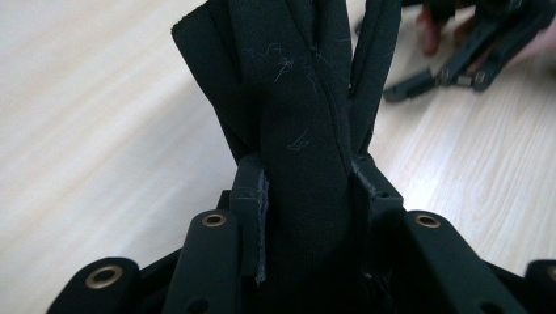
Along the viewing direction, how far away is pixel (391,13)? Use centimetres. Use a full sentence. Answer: The depth of pixel (391,13) is 9.3 cm.
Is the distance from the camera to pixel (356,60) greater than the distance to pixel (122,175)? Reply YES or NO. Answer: NO
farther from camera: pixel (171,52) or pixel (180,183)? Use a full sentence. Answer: Between pixel (171,52) and pixel (180,183), the more distant from the lens is pixel (171,52).
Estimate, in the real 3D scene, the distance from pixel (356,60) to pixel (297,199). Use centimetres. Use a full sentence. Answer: distance from pixel (356,60) to pixel (297,199) is roughly 5.1 cm
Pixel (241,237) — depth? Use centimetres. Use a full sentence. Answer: The depth of pixel (241,237) is 7.3 cm.
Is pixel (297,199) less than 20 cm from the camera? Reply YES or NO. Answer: YES
